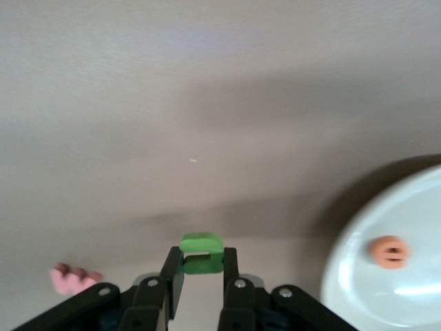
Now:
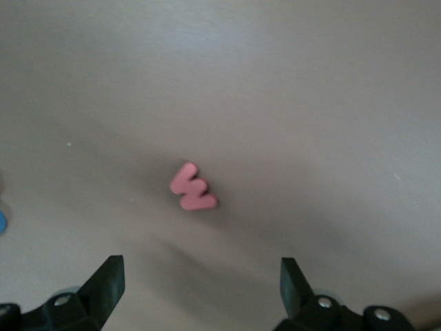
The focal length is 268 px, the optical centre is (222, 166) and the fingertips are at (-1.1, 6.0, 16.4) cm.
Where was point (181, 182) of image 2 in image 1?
[60, 284]
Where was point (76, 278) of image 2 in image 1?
out of view
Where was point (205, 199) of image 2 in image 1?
[86, 282]
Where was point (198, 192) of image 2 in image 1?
[76, 282]
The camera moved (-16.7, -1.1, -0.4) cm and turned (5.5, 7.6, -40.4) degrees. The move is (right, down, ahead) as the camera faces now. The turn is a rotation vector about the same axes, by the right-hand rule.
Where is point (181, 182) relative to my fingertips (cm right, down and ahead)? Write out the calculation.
In image 1: (60, 284)
Lens distortion: small
Without the rotation = (60, 284) rotated by (-5.5, -7.6, 40.4) degrees = (-51, 161)
Disparity in x = -51 - 181 = -232 px
Pixels from centre = -51 - 222 = -273 px
Depth = (focal length × move right - pixels from centre × move ahead) / disparity = (268 × (-16.7) - (-273) × (-0.4)) / (-232) = (-4475.6 - 109.2) / (-232) = -4584.8 / (-232) = 19.8 cm
Right of the camera = (x - centre x) × depth / focal length = (181 - 222) × 19.8 / 268 = -3.0 cm
Down from the camera = (y - centre y) × depth / focal length = (182 - 166) × 19.8 / 268 = 1.2 cm
From the fingertips = (right, down, depth) - fingertips = (-3.0, 1.2, 19.8) - (-1.1, 6.0, 16.4) = (-1.9, -4.8, 3.4) cm
Would closing now pinch that exact spot? no
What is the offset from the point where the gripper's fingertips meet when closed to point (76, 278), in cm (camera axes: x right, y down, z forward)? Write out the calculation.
In image 1: out of view, so can't triangulate
Estimated depth ≈ 22.3 cm
Right of the camera ≈ -12.3 cm
Down from the camera ≈ 9.5 cm
From the fingertips = (right, down, depth) - fingertips = (-12.3, 9.5, 22.3) - (-1.1, 6.0, 16.4) = (-11.2, 3.5, 5.9) cm
Would closing now pinch that exact spot? no
